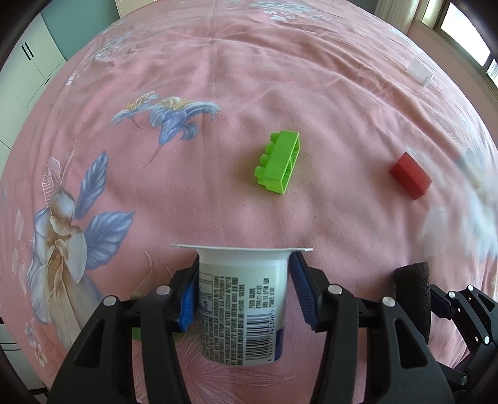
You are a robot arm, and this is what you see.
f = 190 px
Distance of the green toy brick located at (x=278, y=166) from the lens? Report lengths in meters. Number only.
0.126
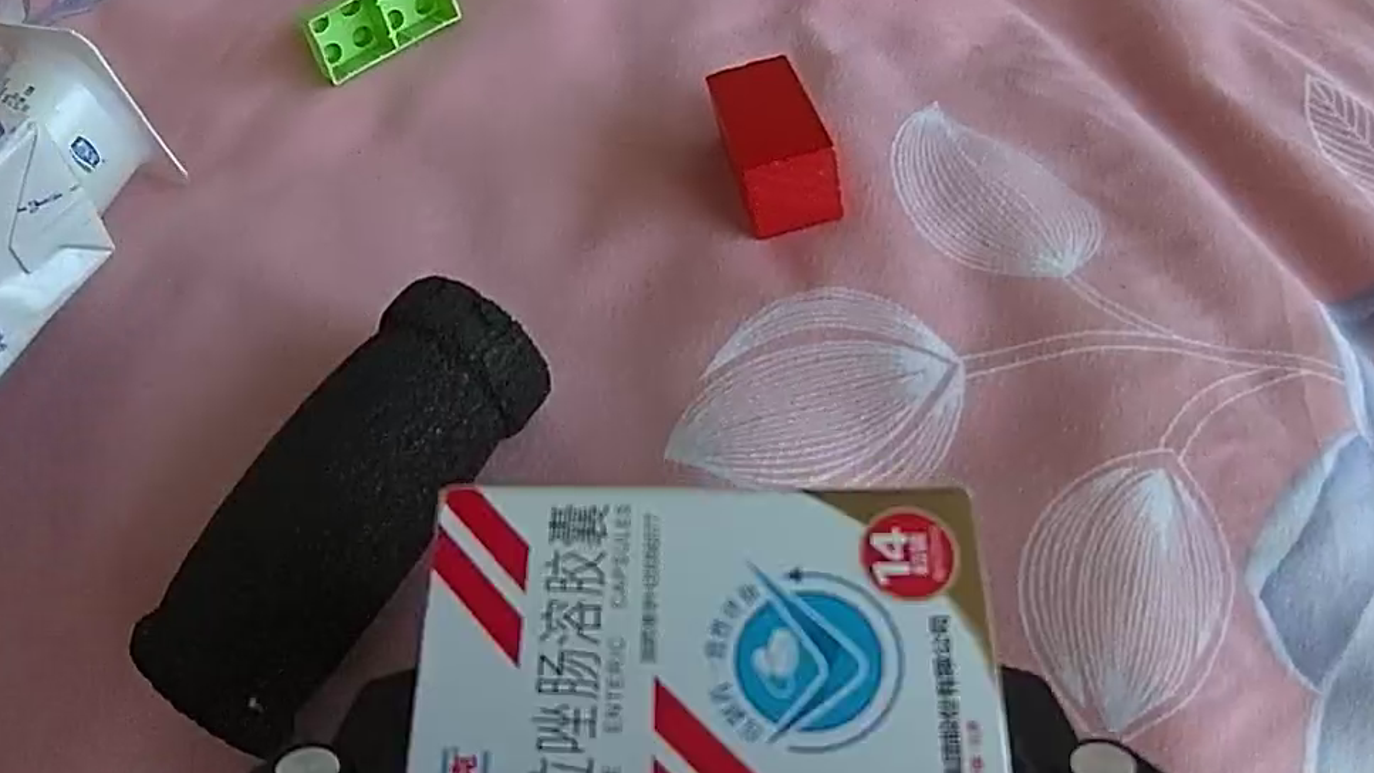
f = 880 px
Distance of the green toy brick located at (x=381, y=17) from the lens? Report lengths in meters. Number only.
0.223
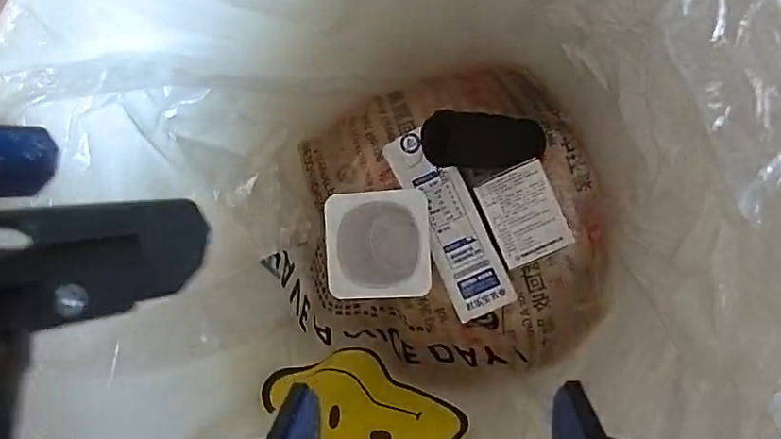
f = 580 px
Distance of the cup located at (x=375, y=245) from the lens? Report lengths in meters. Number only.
0.345
